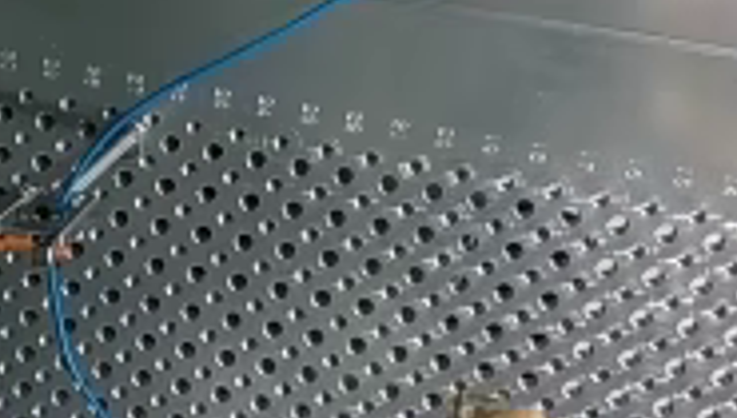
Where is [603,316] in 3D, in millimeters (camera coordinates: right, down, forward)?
(104, 48, 551)

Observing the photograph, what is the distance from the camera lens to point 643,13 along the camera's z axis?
0.513 m

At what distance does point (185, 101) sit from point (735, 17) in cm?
22.9

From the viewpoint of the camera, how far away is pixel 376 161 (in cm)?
53.9

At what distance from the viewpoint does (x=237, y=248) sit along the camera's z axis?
0.554 m

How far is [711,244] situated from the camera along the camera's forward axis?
0.541 meters

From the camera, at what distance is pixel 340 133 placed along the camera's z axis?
21.06 inches

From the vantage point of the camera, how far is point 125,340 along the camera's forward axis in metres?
0.571

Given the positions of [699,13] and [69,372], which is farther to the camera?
[69,372]

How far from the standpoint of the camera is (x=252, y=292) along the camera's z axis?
0.559 m

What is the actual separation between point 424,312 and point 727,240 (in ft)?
0.431

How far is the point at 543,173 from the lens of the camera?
53.5cm

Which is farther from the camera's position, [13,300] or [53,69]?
[13,300]

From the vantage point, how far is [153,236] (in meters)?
0.555

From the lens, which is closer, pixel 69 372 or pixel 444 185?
pixel 444 185

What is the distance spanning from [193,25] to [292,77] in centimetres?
4.9

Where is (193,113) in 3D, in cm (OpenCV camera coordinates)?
(-7.9, -4.3, 53.7)

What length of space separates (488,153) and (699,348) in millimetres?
129

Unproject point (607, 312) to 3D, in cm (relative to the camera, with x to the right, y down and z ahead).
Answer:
(10.5, 4.7, 55.1)

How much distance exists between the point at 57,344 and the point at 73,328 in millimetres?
11

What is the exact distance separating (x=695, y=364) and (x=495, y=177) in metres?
0.123
